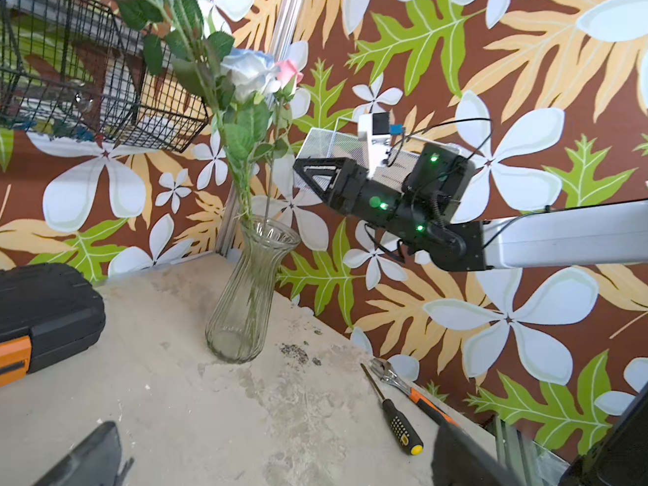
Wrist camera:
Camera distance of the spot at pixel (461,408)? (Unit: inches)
It's 29.2 in away.
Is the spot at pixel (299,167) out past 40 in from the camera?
nope
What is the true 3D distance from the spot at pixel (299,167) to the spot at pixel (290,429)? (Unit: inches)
13.8 in or so.
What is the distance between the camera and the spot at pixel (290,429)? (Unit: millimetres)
It's roughly 460 mm from the lens.
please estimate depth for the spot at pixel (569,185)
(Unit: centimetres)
Around 61.9 cm.
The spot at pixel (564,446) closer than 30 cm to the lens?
nope
